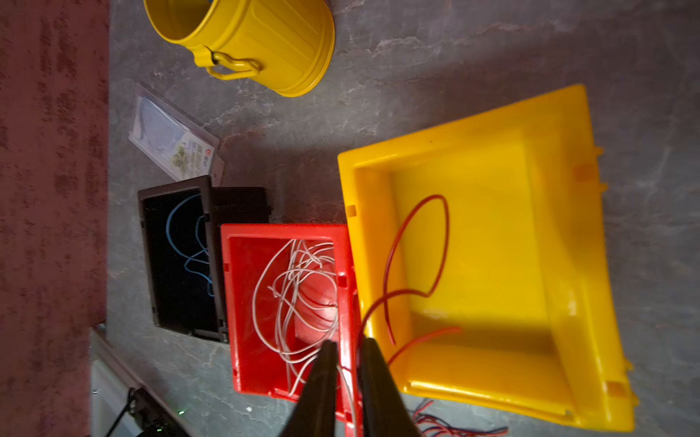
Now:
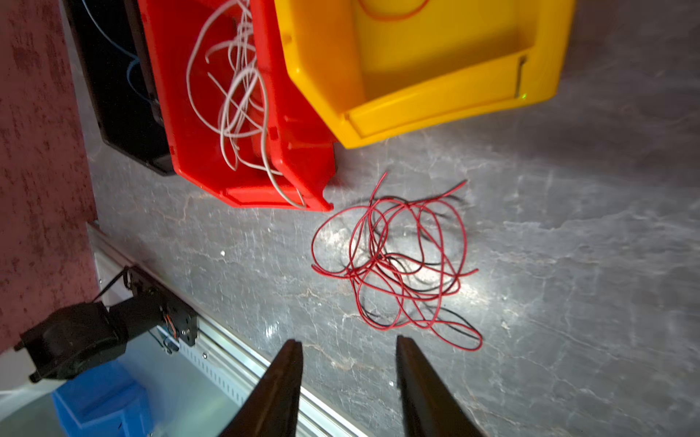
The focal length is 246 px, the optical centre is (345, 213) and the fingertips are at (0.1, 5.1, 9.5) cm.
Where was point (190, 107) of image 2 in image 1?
[255, 331]
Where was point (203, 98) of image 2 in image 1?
[264, 314]
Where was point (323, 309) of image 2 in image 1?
out of view
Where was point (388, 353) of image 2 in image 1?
out of view
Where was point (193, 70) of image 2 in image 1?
[257, 297]
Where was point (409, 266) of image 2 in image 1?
out of view
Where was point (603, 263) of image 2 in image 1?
out of view
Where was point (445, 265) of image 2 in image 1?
out of view
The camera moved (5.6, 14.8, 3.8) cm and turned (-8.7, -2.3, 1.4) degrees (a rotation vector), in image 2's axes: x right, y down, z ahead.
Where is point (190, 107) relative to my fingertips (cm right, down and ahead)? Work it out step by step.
Match in image 1: (255, 331)
Lens distortion: small, but non-square pixels can throw off triangulation
Depth by eye ≈ 20.6 cm
Right of the camera ≈ -13.0 cm
Down from the camera ≈ -8.3 cm
From the fingertips = (right, down, depth) − fingertips = (-13.0, -8.3, 20.6) − (0.1, 5.1, 9.5) = (-13.1, -13.4, 11.1) cm
Would the fingertips close on that exact spot? no
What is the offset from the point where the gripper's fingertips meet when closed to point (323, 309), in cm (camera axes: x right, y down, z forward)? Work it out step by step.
Match in image 1: out of view, so can't triangulate
Depth by eye ≈ 26.9 cm
Right of the camera ≈ -2.4 cm
Down from the camera ≈ 9.8 cm
From the fingertips = (right, down, depth) − fingertips = (-2.4, 9.8, 26.9) − (0.1, 5.1, 9.5) = (-2.5, 4.7, 17.4) cm
Would the fingertips close on that exact spot? no
